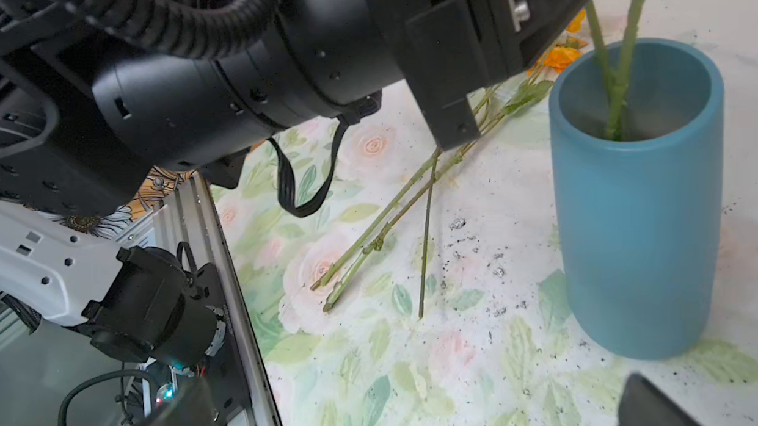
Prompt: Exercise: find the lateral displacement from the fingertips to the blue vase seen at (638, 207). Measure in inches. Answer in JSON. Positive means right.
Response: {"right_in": 4.2}

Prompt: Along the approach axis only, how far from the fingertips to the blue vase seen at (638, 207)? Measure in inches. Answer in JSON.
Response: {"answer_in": 3.9}

